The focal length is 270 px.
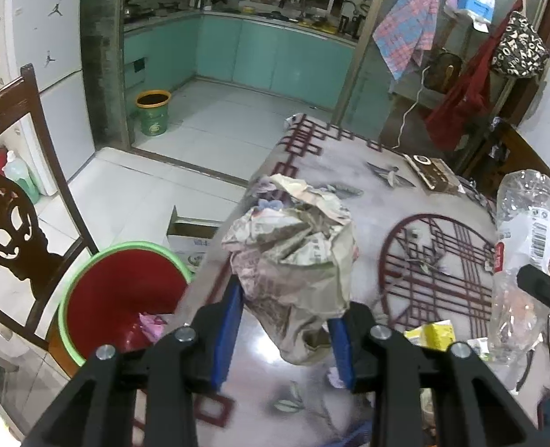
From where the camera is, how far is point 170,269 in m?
0.442

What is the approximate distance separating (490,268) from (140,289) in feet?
2.483

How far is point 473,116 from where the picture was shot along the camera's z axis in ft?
2.654

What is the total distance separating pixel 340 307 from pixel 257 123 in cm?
215.2

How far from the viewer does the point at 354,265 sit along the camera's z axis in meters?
0.408

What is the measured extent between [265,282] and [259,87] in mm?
2753

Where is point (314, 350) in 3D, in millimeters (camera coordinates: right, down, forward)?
(16, 53, 105)

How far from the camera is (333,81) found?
2253 millimetres

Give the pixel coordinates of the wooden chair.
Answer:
[6,218]

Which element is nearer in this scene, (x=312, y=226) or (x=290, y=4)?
(x=312, y=226)

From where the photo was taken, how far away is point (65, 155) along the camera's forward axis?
123.6 cm

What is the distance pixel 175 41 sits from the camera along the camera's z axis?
1.837 m

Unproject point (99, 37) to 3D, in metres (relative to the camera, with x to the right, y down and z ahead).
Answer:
(-1.020, -1.039, 1.041)

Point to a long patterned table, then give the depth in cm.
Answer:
[375, 209], 50.5 cm

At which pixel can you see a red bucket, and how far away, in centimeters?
[122, 289], 48.2 centimeters

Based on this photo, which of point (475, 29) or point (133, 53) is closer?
point (475, 29)

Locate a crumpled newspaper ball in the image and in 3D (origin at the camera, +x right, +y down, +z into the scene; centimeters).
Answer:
[295, 263], at (0.7, 1.3, 9.0)

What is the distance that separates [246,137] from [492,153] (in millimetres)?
1578

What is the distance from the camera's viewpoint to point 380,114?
1.120 meters

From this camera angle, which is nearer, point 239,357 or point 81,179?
point 239,357

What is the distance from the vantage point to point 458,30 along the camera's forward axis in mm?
674
